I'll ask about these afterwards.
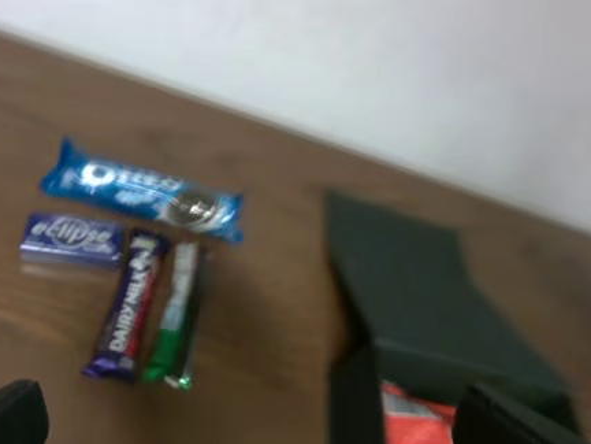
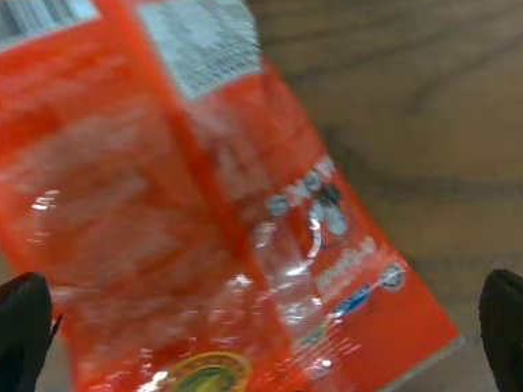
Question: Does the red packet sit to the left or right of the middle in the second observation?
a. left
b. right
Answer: a.

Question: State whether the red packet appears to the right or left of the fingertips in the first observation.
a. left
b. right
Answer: b.

